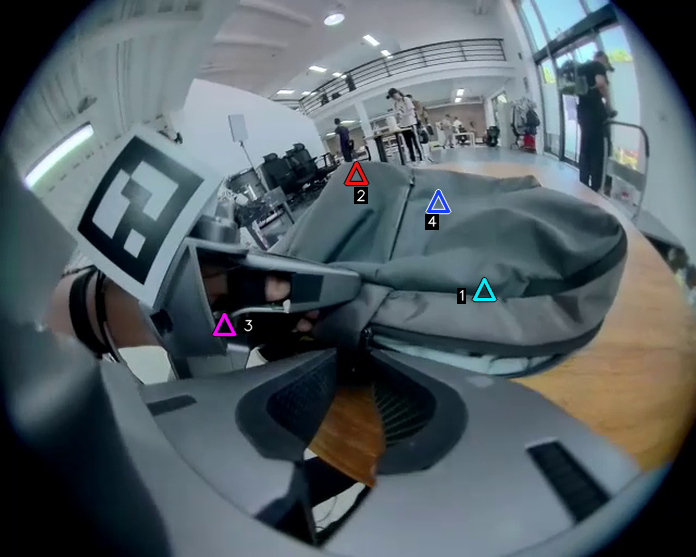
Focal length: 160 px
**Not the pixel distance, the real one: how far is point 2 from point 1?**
10.2 inches

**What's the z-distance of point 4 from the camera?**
9.1 inches

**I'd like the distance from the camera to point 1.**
4.7 inches

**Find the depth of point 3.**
4.1 inches

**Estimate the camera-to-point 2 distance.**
10.3 inches

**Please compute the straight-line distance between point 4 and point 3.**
12.1 inches

